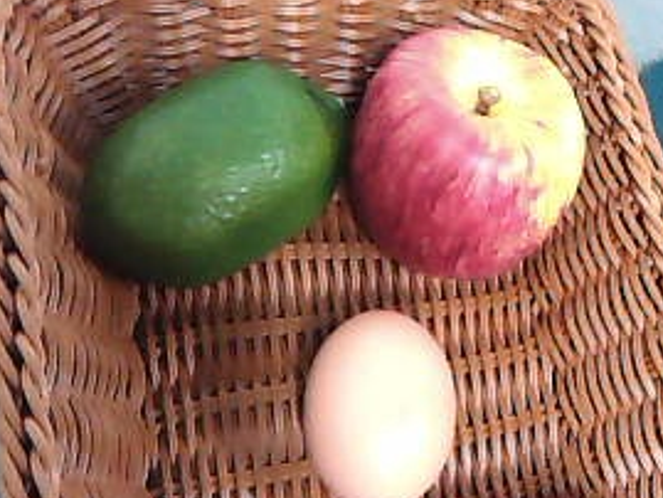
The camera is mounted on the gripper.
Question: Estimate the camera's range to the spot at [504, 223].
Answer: 32.6 centimeters.

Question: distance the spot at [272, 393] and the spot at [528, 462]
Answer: 8.4 centimeters.

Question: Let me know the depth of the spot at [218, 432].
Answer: 34.6 centimeters.

